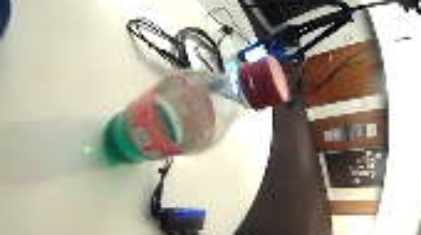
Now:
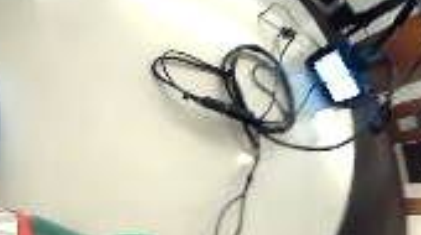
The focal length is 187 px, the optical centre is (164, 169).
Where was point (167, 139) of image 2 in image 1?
[132, 73]
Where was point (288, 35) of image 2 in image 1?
[226, 31]
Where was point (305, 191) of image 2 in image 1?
[232, 139]
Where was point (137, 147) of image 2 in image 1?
[111, 72]
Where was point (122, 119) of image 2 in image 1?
[102, 52]
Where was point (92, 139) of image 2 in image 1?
[78, 59]
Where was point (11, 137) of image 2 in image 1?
[9, 45]
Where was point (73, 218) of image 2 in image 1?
[52, 115]
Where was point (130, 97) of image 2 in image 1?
[109, 39]
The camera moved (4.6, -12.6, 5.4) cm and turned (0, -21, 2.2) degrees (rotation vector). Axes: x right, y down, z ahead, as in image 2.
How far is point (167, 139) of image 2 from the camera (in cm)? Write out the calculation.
Same point in image 1: (132, 73)
Lens distortion: too large to triangulate
Depth by eye: about 24.3 cm
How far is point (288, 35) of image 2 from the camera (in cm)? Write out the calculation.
Same point in image 1: (226, 31)
Lens distortion: too large to triangulate
Depth by eye: about 33.4 cm
